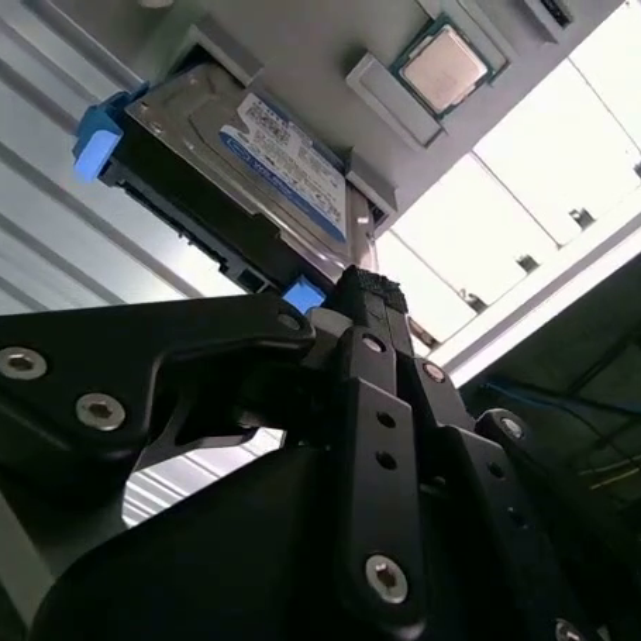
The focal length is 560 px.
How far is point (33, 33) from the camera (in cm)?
28.1
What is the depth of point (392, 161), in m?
0.302
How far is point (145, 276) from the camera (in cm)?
35.5
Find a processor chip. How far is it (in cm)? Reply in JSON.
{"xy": [443, 69], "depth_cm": 27.0}
